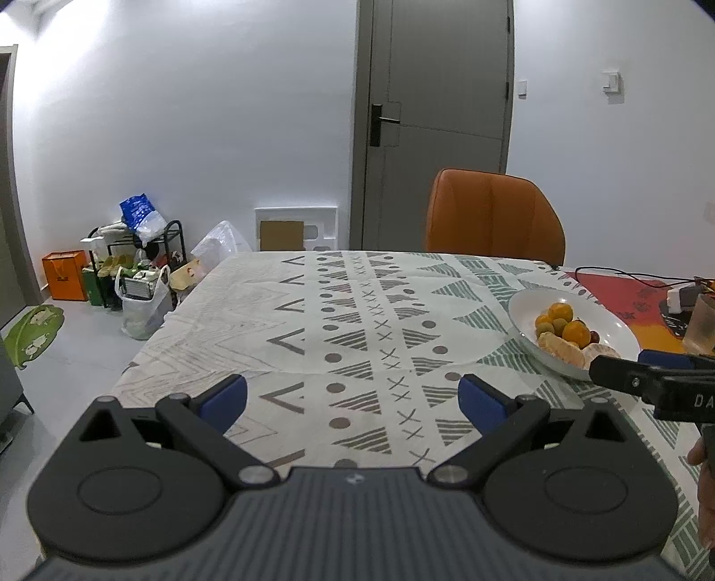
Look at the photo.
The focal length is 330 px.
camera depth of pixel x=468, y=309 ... 46.1 centimeters
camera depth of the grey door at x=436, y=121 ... 158.0 centimeters
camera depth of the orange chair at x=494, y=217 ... 90.7 centimeters
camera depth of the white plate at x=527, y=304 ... 43.3 centimeters
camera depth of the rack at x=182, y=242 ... 177.7 centimeters
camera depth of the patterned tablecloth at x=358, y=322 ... 41.6 centimeters
